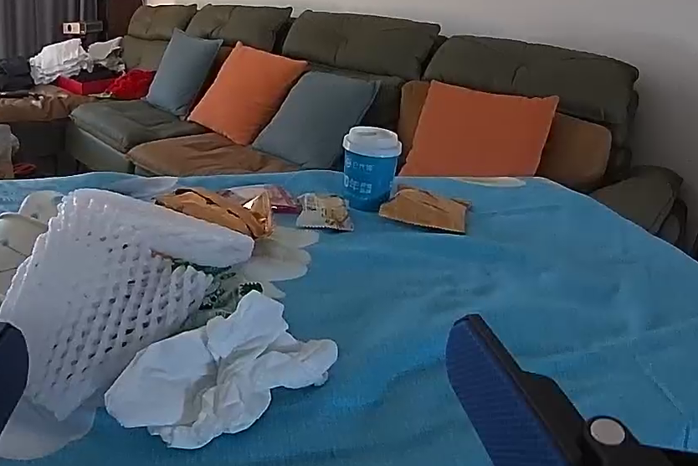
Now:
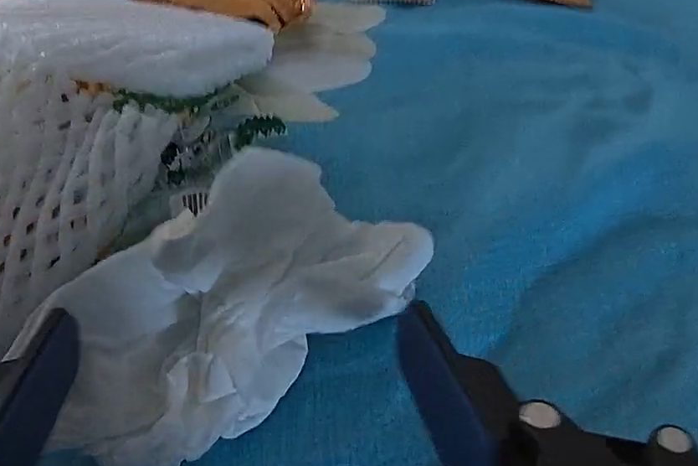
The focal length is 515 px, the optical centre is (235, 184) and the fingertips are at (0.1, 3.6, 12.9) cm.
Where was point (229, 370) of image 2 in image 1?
[238, 388]
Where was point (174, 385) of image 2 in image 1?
[206, 400]
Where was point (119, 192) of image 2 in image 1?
[183, 306]
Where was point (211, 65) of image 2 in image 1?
[230, 254]
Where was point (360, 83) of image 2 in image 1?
[299, 278]
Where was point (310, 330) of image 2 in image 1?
[274, 385]
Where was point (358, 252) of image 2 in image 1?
[299, 351]
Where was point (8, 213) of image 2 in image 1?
[117, 310]
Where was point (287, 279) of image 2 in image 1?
[264, 356]
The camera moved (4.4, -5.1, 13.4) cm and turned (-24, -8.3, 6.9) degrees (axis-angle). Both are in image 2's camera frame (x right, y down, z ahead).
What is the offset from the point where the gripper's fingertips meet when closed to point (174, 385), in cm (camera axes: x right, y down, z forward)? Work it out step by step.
Match in image 1: (206, 400)
Lens distortion: noticeable, but triangulation still works here
Corrected for the turn = (206, 400) rotated by (24, 8.3, -6.9) degrees = (293, 171)
Parallax in y = 171 - 385 = -214 px
Pixels from centre = 171 - 184 = -13 px
Depth = (focal length * move down - pixels from centre * move ahead) / parallax = (515 * (-5.1) - (-13) * 13.4) / (-214) = (-2626.5 - (-174.2)) / (-214) = -2452.3 / (-214) = 11.5 cm
Right of the camera ~ -1.4 cm
Down from the camera ~ 4.8 cm
Offset = (right, down, depth) - fingertips = (-1.4, 4.8, 11.5) - (0.1, 3.6, 12.9) = (-1.5, 1.2, -1.4) cm
Between the fingers? yes
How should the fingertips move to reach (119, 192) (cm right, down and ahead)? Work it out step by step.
Match in image 1: (183, 306)
Lens distortion: small
Corrected for the turn = (183, 306) rotated by (24, 8.3, -6.9) degrees = (261, 88)
Parallax in x = 261 - 119 = 142 px
Pixels from centre = 261 - 235 = 26 px
Depth = (focal length * move right - pixels from centre * move ahead) / parallax = (515 * 4.4 - 26 * 13.4) / 142 = (2266 - 348.4) / 142 = 1917.6 / 142 = 13.5 cm
Right of the camera = (x - centre x) * depth / focal length = (119 - 235) * 13.5 / 515 = -3.0 cm
Down from the camera = (y - centre y) * depth / focal length = (192 - 184) * 13.5 / 515 = 0.2 cm
Offset = (right, down, depth) - fingertips = (-3.0, 0.2, 13.5) - (0.1, 3.6, 12.9) = (-3.1, -3.4, 0.6) cm
Between the fingers? no
